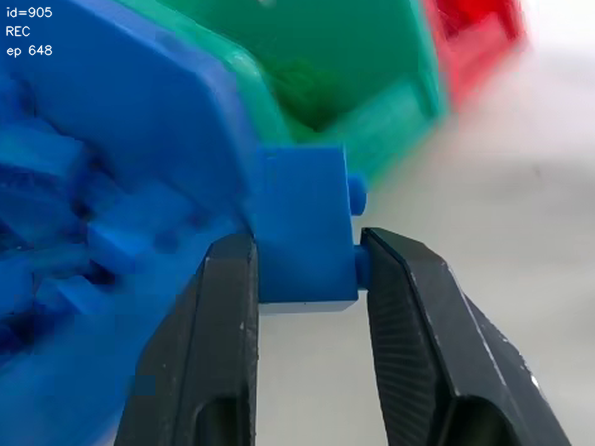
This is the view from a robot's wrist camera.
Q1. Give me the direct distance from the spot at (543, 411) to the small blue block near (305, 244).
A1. 49 mm

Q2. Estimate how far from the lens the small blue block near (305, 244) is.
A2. 95 mm

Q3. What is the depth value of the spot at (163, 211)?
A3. 163 mm

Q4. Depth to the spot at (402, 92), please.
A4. 214 mm

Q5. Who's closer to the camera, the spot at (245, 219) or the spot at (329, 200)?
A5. the spot at (329, 200)

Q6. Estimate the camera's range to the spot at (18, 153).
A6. 183 mm

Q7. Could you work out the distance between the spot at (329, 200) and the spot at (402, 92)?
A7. 132 mm

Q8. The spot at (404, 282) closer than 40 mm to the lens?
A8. nope

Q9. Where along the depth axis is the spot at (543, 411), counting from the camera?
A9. 59 mm

